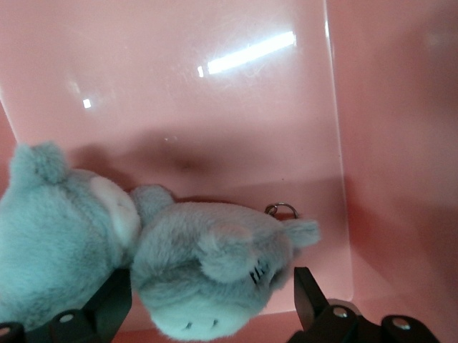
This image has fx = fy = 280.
[INFO] the pale plush toy at 210,264 vertical misalignment, end effector frame (inches): up: 0.9
